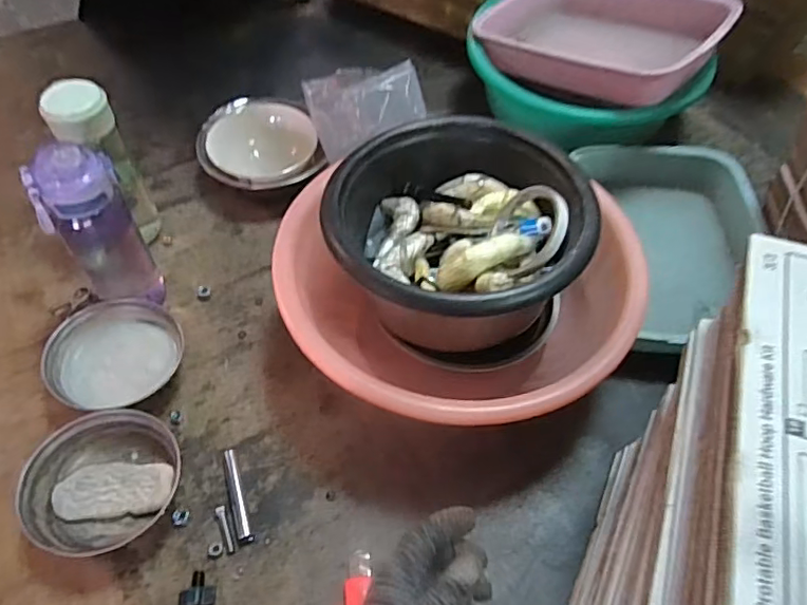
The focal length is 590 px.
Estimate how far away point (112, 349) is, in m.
0.633
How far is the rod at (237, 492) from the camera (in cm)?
59.0
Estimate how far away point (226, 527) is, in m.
0.568
